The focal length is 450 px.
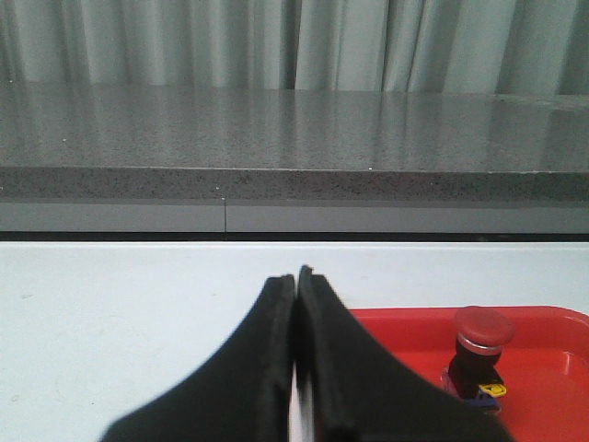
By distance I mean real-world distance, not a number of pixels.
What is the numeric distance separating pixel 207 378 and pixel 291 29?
1.168m

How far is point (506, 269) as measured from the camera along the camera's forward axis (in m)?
0.529

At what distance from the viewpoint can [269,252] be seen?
55.0 cm

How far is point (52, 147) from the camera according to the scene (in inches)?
23.47

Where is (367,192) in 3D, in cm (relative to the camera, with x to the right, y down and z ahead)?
(8.9, -0.9, 55.4)

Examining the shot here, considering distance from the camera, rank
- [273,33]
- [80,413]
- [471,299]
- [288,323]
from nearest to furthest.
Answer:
1. [288,323]
2. [80,413]
3. [471,299]
4. [273,33]

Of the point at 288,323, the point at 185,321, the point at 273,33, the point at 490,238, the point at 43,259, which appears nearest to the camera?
the point at 288,323

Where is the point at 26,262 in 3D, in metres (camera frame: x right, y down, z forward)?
(-0.302, 0.070, 0.511)

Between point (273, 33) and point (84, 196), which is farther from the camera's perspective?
point (273, 33)

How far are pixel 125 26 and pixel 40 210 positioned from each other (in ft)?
2.263

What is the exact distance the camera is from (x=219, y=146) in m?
0.627

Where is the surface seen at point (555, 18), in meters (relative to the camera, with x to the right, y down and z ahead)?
(0.666, -0.465, 1.164)

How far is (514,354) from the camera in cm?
39.2

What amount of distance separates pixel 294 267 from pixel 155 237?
0.189 metres

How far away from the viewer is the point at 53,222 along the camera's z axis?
1.836 feet

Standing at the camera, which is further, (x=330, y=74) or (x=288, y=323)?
(x=330, y=74)

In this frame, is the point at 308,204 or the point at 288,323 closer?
the point at 288,323

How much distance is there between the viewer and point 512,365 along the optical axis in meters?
0.382

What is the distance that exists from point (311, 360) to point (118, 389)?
1.037 ft

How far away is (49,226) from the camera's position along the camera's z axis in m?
0.562

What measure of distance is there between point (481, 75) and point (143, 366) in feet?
3.751

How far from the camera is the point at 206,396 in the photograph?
6.6cm

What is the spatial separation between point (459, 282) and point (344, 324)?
1.480ft
